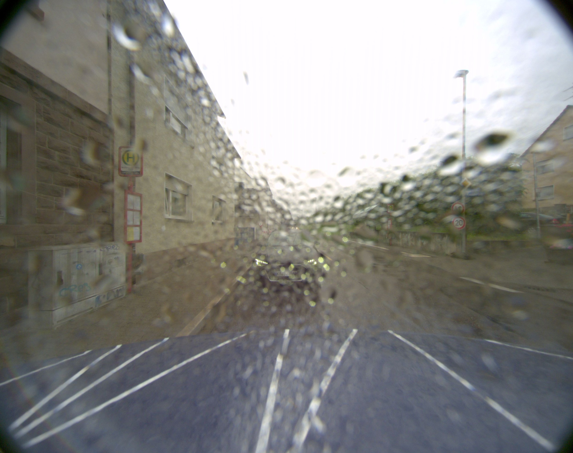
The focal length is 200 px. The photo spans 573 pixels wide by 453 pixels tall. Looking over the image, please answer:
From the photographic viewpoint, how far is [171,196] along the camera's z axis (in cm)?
714

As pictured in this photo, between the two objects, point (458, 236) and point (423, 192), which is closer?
point (458, 236)

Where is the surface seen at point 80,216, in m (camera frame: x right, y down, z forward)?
(-3.66, -0.22, 3.55)

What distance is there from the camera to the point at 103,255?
11.7 ft

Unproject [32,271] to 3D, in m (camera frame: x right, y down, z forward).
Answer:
(-3.38, 0.57, 2.67)

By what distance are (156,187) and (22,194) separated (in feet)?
9.57

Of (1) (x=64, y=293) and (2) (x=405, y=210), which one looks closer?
(1) (x=64, y=293)

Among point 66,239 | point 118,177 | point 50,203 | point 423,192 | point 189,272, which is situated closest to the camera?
point 50,203

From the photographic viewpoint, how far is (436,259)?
9320mm

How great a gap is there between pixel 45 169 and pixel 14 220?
0.86 m

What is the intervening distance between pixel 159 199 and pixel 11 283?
137 inches

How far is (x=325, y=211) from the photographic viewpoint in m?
48.4

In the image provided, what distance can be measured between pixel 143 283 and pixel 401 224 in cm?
1861

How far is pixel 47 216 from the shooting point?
3072 mm

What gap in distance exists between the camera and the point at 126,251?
402 centimetres

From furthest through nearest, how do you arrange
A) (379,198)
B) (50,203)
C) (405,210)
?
1. (379,198)
2. (405,210)
3. (50,203)

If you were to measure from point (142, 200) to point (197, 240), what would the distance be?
3.35 meters

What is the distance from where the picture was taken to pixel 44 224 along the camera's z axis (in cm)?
303

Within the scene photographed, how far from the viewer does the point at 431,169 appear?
1326 cm

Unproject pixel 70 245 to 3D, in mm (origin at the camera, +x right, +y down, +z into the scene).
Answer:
(-3644, 277, 3377)

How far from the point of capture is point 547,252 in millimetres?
6699

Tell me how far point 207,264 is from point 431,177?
551 inches

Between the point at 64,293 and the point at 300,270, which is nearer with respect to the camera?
the point at 64,293
